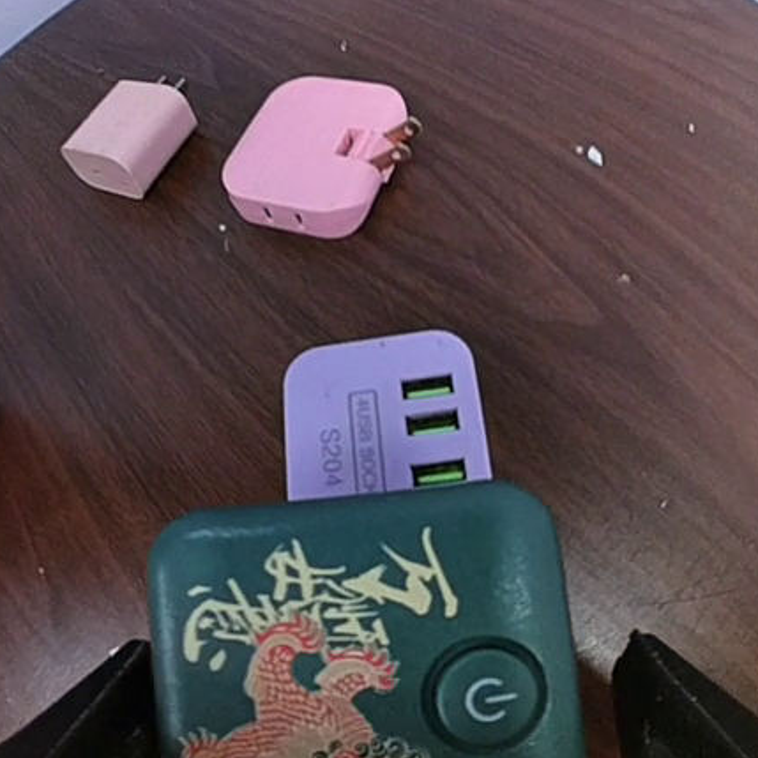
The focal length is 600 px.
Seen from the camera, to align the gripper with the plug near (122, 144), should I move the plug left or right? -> Right.
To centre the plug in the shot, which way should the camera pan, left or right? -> Left.
